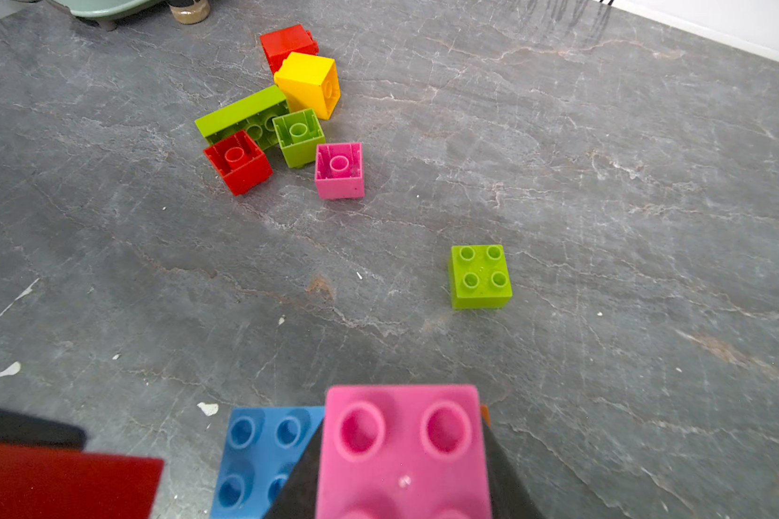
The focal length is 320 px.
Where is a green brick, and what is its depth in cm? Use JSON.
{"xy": [477, 268], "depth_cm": 18.6}
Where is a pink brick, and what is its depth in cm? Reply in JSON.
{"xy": [401, 468], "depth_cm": 5.8}
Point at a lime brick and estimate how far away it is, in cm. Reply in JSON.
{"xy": [298, 129], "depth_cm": 23.8}
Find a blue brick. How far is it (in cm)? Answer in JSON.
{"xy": [270, 434], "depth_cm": 11.1}
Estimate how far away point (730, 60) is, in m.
0.313
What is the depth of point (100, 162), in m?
0.246
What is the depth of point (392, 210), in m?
0.228
